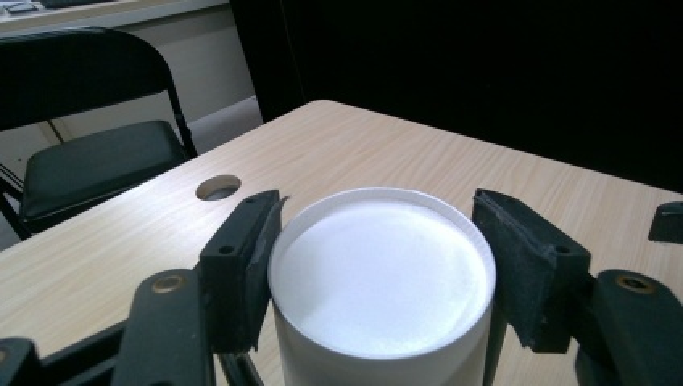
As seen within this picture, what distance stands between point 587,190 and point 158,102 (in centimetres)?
146.4

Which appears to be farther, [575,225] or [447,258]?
[575,225]

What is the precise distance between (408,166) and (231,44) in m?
1.395

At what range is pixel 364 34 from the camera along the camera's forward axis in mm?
1185

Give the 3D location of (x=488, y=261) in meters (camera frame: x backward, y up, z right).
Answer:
(-0.080, -0.016, 0.034)

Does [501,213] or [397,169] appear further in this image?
[397,169]

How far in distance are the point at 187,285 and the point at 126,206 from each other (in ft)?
1.210

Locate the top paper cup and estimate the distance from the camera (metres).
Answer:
[382, 282], 0.081 metres

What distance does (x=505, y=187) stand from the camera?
0.348 meters

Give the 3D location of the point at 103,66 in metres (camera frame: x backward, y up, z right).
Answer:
(-0.714, 0.261, -0.490)

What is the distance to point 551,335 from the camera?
2.87 inches

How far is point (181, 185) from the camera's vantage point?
39.9 cm

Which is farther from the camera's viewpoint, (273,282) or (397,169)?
(397,169)

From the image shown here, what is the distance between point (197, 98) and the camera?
1.492m

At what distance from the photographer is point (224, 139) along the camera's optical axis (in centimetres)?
149.4

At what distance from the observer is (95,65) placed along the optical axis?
70.5 centimetres

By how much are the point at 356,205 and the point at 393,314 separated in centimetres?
3.4

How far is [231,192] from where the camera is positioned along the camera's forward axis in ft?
1.246
